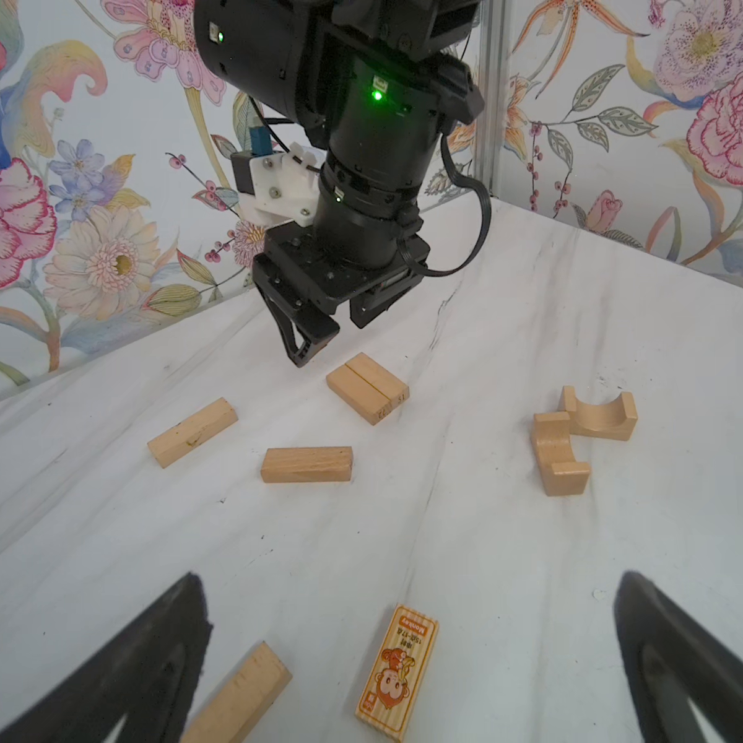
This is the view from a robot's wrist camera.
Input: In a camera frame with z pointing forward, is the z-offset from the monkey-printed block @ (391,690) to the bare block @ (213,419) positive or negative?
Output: Positive
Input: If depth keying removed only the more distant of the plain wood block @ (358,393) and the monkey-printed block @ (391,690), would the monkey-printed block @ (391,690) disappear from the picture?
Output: No
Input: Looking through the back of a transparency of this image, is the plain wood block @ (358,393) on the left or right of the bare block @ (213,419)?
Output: Left
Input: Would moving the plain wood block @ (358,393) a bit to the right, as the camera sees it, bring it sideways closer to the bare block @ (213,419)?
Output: No
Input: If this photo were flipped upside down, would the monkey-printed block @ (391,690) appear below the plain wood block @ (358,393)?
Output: No
